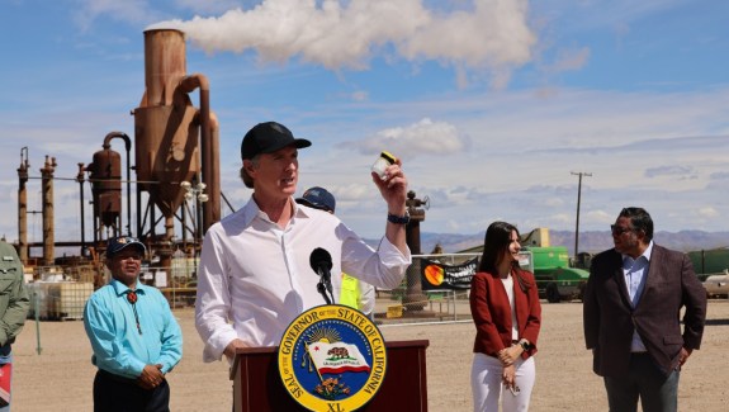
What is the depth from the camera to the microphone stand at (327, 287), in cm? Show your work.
Edges: (322, 270), (327, 304)
Real size parallel to the image plane: about 11.6 cm
Apparent size = sqrt((327 - 322)^2 + (304 - 270)^2) = 34 px
Focal length: about 1150 px
Depth = focal length * real size / apparent size = 1150 * 11.6 / 34 = 392.4 cm
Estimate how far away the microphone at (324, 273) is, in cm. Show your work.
Edges: (323, 248), (326, 303)
Real size parallel to the image plane: about 19.1 cm
Apparent size = sqrt((326 - 323)^2 + (303 - 248)^2) = 55 px
Depth = focal length * real size / apparent size = 1150 * 19.1 / 55 = 399.4 cm
